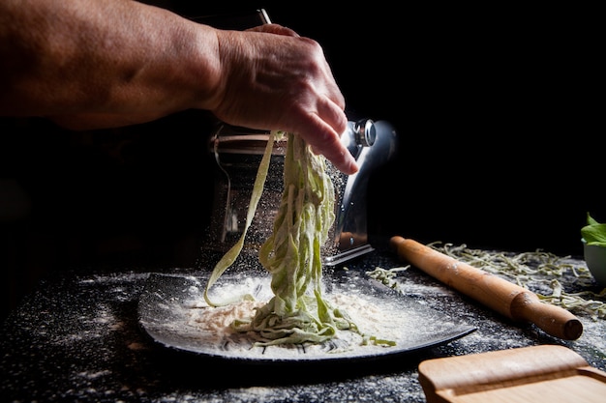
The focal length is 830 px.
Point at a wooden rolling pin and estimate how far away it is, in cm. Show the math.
Location: (490, 290)
Endpoints: (389, 242), (581, 332)
Size in the image = √((581 - 389)² + (332 - 242)²) = 212 px
Physical size ≈ 23.5 cm
Depth = focal length · physical size / size in the image = 830 · 23.5 / 212 = 92.0 cm
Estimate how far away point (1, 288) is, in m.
1.33
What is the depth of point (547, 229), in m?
1.36
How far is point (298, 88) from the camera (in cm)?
75.6
